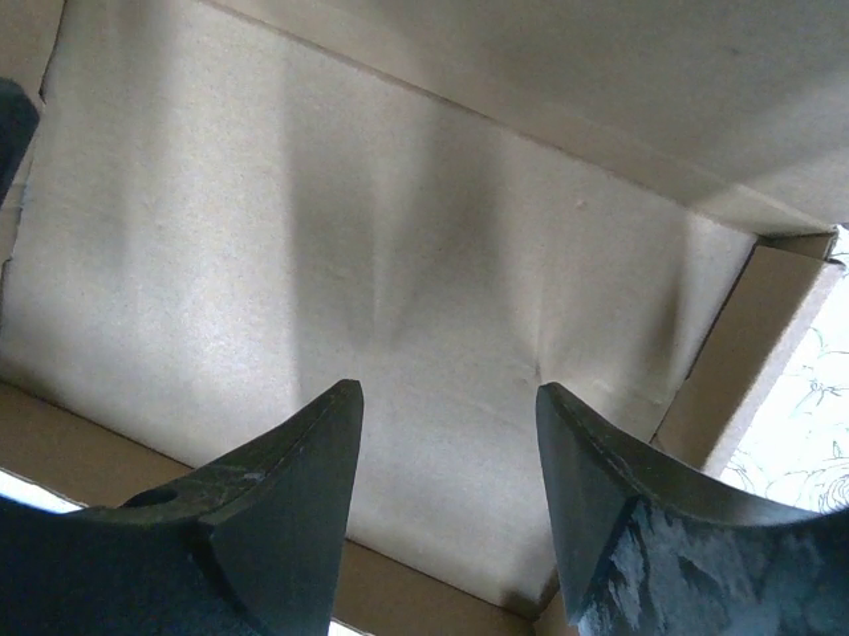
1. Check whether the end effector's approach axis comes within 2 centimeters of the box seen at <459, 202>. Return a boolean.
false
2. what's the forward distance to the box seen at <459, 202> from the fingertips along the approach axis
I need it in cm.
approx. 4.1 centimeters
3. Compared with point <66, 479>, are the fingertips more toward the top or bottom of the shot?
top
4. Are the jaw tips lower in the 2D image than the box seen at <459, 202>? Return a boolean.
true
